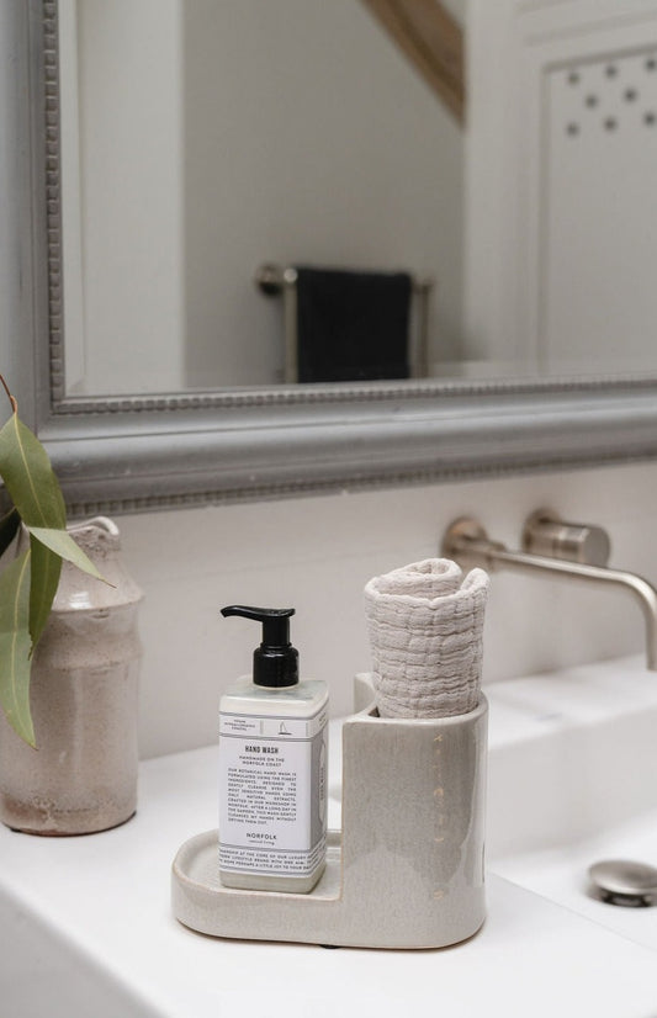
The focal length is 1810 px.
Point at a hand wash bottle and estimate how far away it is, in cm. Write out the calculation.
Position in the image: (271, 768)
Opposite edges: (271, 610), (271, 889)
Apparent size = 889 − 610 = 279 px
Physical size ≈ 17.5 cm
Depth = focal length × physical size / apparent size = 1810 × 17.5 / 279 = 113.5 cm
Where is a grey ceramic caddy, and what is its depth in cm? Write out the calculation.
Position in the image: (375, 844)
Opposite edges: (217, 936), (483, 775)
Apparent size = √((483 − 217)² + (936 − 775)²) = 311 px
Physical size ≈ 19.2 cm
Depth = focal length × physical size / apparent size = 1810 × 19.2 / 311 = 111.7 cm
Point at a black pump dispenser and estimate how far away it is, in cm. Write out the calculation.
Position in the image: (271, 646)
Opposite edges: (258, 608), (285, 685)
Apparent size = √((285 − 258)² + (685 − 608)²) = 82 px
Physical size ≈ 5.3 cm
Depth = focal length × physical size / apparent size = 1810 × 5.3 / 82 = 117.0 cm
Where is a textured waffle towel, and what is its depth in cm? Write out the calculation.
Position in the image: (427, 639)
Opposite edges: (422, 716), (430, 558)
Apparent size = √((430 − 422)² + (716 − 558)²) = 158 px
Physical size ≈ 9.7 cm
Depth = focal length × physical size / apparent size = 1810 × 9.7 / 158 = 111.1 cm
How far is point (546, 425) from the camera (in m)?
1.70
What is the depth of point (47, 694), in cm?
126.1
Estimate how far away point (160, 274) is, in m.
1.44
